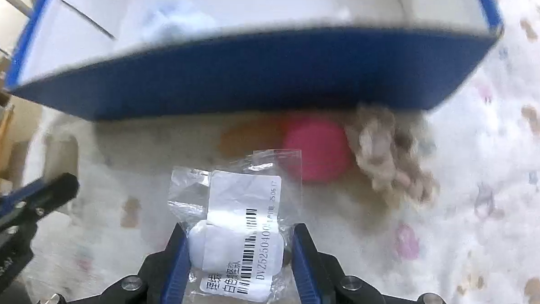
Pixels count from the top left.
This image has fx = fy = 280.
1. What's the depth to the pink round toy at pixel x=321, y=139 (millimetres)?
around 162 mm
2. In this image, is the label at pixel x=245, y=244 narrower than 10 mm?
no
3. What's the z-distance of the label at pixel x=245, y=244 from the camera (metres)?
around 0.10 m
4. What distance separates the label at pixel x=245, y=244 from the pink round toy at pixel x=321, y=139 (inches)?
around 3 in
